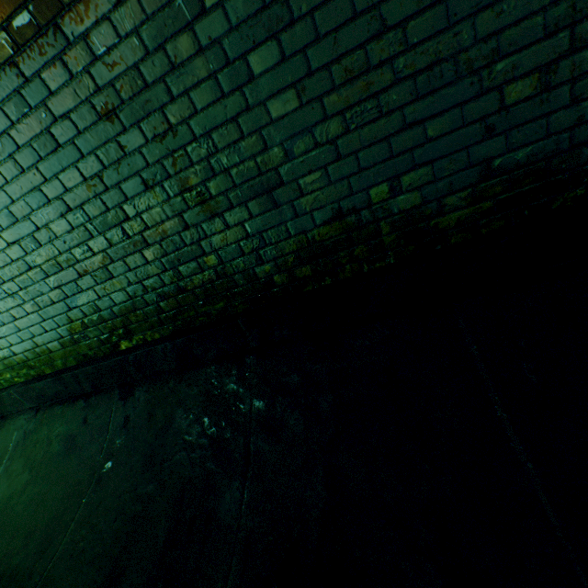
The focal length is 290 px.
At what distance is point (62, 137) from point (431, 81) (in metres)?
1.83

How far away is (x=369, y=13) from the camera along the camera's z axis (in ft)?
3.79

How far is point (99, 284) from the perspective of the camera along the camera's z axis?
206 cm

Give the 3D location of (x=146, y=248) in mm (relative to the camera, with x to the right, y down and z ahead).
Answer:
(-931, -287, 1855)

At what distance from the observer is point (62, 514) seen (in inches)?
76.1

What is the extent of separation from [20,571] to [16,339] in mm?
1631

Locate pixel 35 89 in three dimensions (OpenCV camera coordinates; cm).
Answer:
(-127, -100, 144)

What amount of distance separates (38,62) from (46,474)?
107 inches

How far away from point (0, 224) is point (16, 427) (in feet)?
6.52

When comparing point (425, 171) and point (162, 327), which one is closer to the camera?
point (425, 171)

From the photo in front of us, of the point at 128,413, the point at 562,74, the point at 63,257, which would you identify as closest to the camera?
the point at 562,74

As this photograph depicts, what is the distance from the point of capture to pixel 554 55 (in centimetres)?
116

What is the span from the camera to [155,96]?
1.40 m

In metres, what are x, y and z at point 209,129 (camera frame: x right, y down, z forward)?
(-0.42, -0.81, 1.45)

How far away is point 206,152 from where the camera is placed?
1508mm

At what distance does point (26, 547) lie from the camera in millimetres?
1867

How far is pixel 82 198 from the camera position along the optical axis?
1728 mm

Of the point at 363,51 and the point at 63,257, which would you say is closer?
the point at 363,51

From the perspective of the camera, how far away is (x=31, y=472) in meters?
2.33

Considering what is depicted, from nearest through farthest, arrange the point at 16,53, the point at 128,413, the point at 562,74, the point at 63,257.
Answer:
1. the point at 562,74
2. the point at 16,53
3. the point at 63,257
4. the point at 128,413

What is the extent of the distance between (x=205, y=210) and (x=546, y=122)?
1.67 metres

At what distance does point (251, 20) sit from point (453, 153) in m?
1.05

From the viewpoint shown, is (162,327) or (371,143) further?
(162,327)
